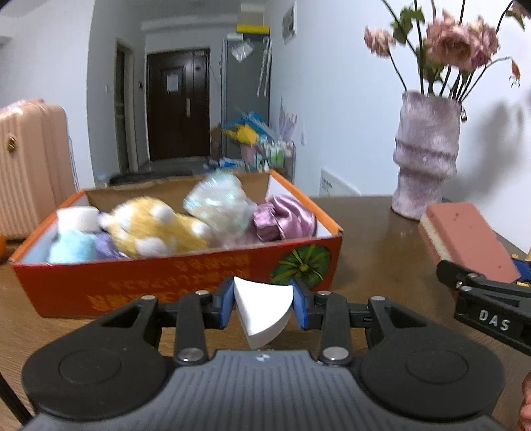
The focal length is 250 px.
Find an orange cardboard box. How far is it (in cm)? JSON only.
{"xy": [166, 282], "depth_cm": 18.8}
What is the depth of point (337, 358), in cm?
5.7
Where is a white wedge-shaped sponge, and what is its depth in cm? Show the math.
Location: (262, 310)
Edges: (238, 312), (290, 316)
Size in the image = √((290 - 238)² + (316 - 312)²) = 52 px
True size ≈ 2.7 cm
Depth = focal length × true size / size in the image = 250 × 2.7 / 52 = 13.0 cm
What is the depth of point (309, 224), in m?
0.25
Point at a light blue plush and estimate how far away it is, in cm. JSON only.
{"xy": [71, 250], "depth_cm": 18.4}
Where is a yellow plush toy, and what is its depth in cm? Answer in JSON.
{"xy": [156, 229], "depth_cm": 17.9}
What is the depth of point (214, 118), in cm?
427.2
